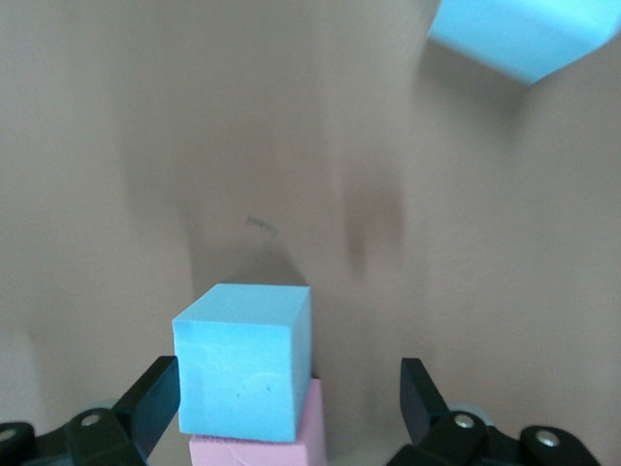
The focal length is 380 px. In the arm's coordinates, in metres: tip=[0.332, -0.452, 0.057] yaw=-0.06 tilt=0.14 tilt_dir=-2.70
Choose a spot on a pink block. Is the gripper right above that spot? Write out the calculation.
Pink block: pixel (263, 451)
Spot straight below the gripper: (294, 367)
Error right in the picture: about -0.016 m
Error up in the picture: about -0.044 m
Picture right, in the arm's axes = (cos(yaw), sin(yaw)) = (cos(-0.06), sin(-0.06)) = (0.998, -0.060)
Picture up, in the arm's axes = (-sin(yaw), cos(yaw)) = (0.060, 0.998)
Move = error right * picture right + error up * picture up = -0.016 * (0.998, -0.060) + (-0.044) * (0.060, 0.998) = (-0.019, -0.043) m
Target = tip + move = (0.332, -0.452) + (-0.019, -0.043) = (0.313, -0.495) m
Length of the move = sqrt((-0.019)^2 + (-0.043)^2) = 0.047 m
Lined up (within 0.02 m)? 0.047 >= 0.02, so no
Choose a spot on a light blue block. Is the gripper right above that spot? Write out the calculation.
Light blue block: pixel (248, 374)
Spot straight below the gripper: (294, 367)
Error right in the picture: about -0.022 m
Error up in the picture: about -0.003 m
Picture right, in the arm's axes = (cos(yaw), sin(yaw)) = (cos(-0.06), sin(-0.06)) = (0.998, -0.060)
Picture up, in the arm's axes = (-sin(yaw), cos(yaw)) = (0.060, 0.998)
Move = error right * picture right + error up * picture up = -0.022 * (0.998, -0.060) + (-0.003) * (0.060, 0.998) = (-0.022, -0.002) m
Target = tip + move = (0.332, -0.452) + (-0.022, -0.002) = (0.310, -0.454) m
Length of the move = sqrt((-0.022)^2 + (-0.002)^2) = 0.022 m
Lined up (within 0.02 m)? 0.022 >= 0.02, so no
